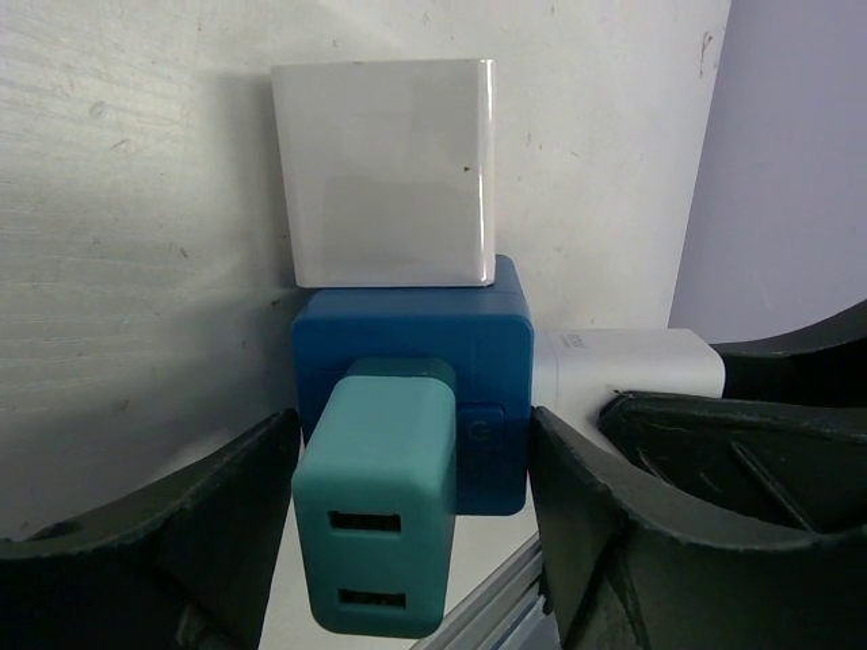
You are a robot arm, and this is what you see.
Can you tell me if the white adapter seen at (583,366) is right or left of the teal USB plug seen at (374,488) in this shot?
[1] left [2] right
2
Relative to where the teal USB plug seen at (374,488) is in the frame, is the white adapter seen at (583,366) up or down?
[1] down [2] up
2
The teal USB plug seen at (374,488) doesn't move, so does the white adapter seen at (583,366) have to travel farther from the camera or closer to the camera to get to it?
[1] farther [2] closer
2
